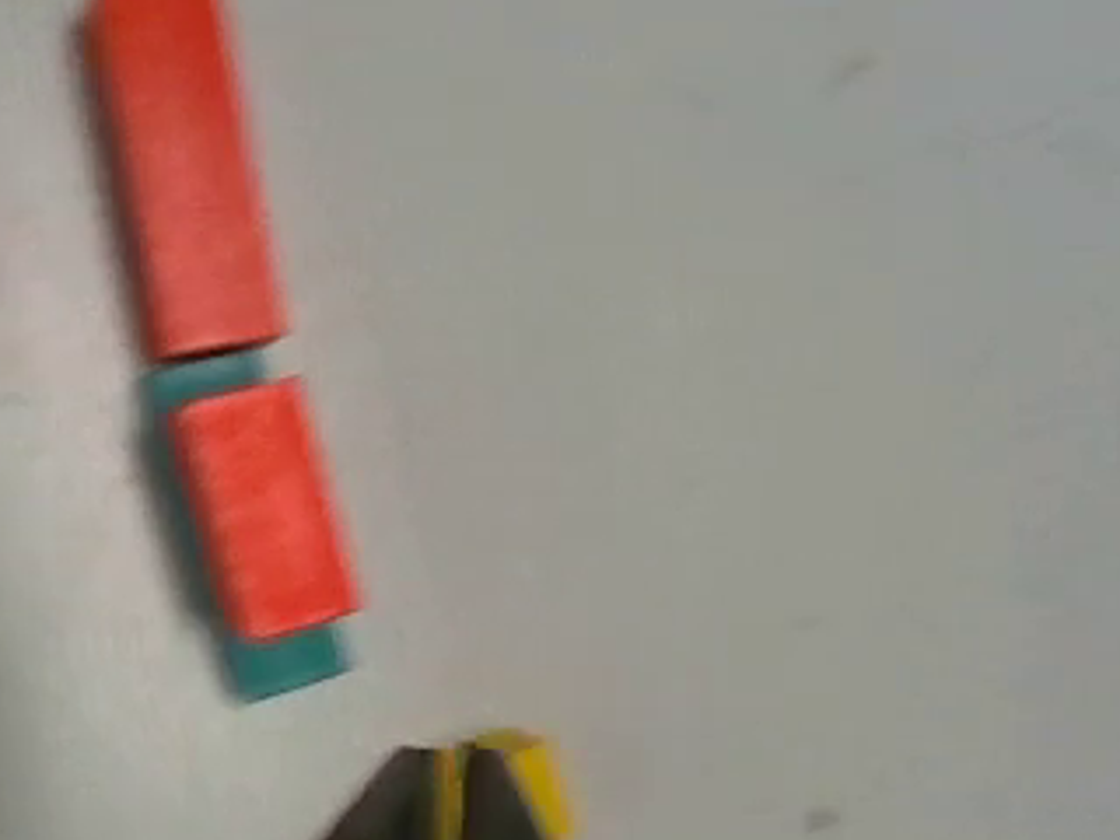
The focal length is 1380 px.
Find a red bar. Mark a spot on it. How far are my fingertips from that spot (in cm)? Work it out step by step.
Where the fingertips would meet: pixel (446, 782), depth ≈ 14.9 cm
Red bar: pixel (190, 187), depth ≈ 28.0 cm
Forward = object depth − fingertip depth = 28.0 − 14.9 = 13.1 cm
Right of the fingertips ≈ -5.8 cm
Down from the fingertips ≈ -10.7 cm
Distance = √(forward² + right² + down²) = √(13.1² + (-5.8)² + (-10.7)²) = 17.9 cm
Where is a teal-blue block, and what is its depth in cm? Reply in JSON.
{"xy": [306, 659], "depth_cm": 30.6}
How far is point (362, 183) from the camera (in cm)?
31.8
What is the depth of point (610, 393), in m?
0.35
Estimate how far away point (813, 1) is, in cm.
36.4
